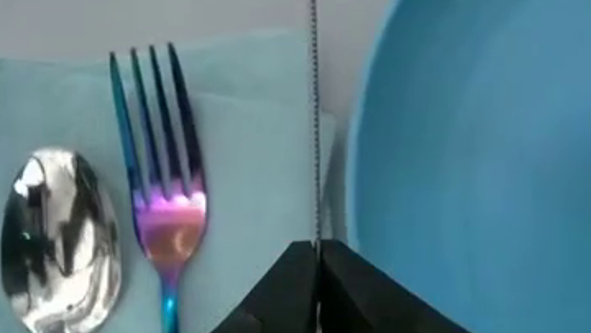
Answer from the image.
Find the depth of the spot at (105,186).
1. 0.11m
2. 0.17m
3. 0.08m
2. 0.17m
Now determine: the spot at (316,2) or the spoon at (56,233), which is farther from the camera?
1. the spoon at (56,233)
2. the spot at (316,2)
2. the spot at (316,2)
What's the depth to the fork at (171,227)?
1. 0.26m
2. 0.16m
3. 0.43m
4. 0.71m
2. 0.16m
